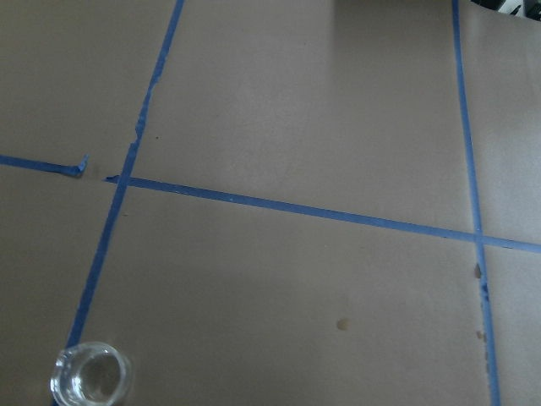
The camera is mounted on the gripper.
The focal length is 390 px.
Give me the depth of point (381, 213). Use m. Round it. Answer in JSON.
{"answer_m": 0.44}
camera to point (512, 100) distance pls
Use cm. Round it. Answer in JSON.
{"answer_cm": 55}
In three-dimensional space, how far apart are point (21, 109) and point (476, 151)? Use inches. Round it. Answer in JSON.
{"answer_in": 21}
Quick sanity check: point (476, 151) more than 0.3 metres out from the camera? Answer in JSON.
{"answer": true}
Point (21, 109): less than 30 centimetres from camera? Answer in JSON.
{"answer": false}
